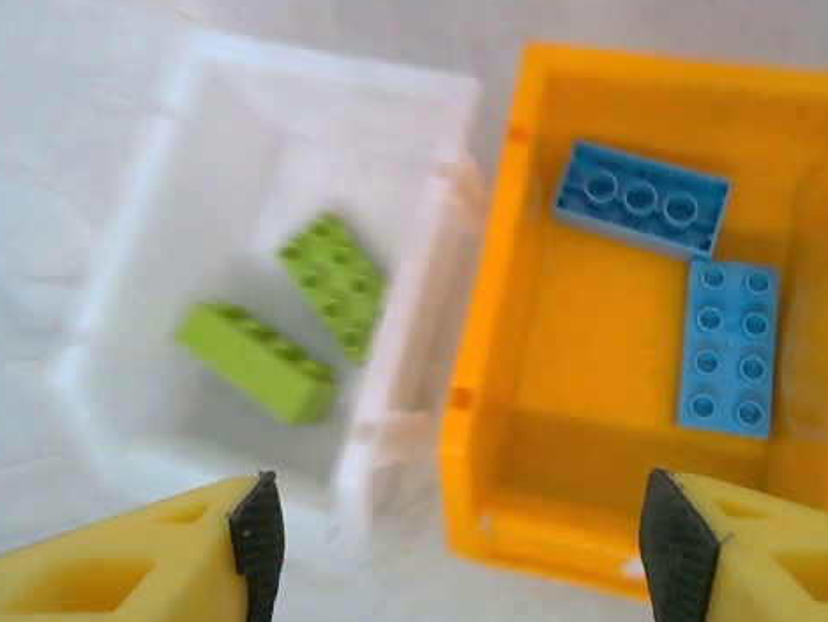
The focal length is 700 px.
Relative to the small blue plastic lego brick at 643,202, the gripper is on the left.
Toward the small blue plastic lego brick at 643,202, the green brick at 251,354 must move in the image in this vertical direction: up.
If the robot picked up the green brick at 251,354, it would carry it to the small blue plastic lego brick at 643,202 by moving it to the right in the frame.
